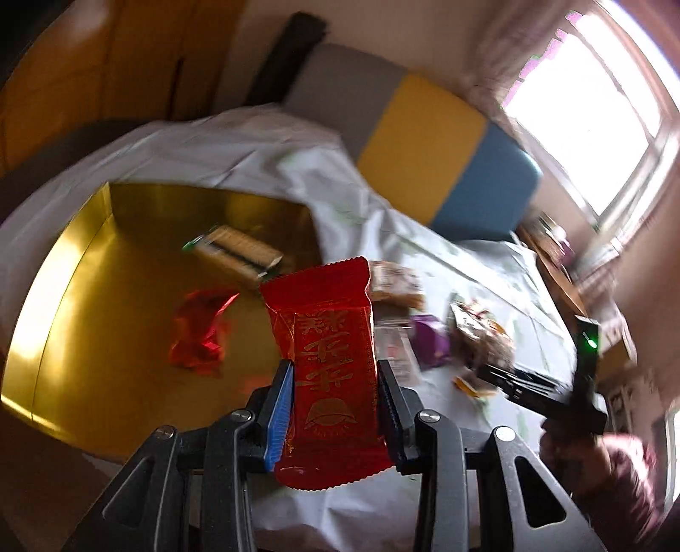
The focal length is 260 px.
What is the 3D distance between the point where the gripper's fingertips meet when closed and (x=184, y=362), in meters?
0.128

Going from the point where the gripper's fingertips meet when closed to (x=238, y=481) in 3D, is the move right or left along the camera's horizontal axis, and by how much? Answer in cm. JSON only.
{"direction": "left", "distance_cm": 2.3}

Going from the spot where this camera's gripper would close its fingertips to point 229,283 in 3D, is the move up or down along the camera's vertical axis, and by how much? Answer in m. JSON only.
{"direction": "up", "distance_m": 0.048}

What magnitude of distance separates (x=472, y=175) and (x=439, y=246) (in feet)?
2.068

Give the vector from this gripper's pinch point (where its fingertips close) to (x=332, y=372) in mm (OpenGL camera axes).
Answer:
(0, 4, 26)

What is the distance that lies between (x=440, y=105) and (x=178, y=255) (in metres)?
1.014

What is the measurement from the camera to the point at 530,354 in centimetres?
42.3

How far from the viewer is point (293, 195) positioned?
1.251 ft

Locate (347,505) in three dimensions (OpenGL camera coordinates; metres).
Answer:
(0.011, -0.170, -0.162)

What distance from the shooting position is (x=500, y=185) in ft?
2.814

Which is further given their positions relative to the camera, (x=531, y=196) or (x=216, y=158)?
(x=531, y=196)

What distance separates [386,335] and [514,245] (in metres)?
0.985

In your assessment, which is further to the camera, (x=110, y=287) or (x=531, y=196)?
(x=531, y=196)

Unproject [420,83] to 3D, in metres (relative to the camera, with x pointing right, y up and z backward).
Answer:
(0.328, 0.804, -0.700)

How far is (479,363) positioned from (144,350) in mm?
357

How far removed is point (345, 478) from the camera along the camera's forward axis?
87mm

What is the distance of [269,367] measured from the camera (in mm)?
215

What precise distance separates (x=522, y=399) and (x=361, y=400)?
202 millimetres

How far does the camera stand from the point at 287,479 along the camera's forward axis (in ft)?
0.287

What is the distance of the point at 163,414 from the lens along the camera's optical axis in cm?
15.3

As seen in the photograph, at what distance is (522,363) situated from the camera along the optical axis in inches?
15.43

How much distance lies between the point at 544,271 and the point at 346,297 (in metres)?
1.222

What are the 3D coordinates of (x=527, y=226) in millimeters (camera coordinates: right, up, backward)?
(1130, 409, -1183)

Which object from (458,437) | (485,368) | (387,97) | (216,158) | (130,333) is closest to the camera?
(458,437)

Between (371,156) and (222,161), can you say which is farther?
(371,156)

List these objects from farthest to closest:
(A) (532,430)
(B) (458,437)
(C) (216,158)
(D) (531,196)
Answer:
(D) (531,196), (C) (216,158), (A) (532,430), (B) (458,437)

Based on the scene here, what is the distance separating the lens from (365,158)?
89.2 centimetres
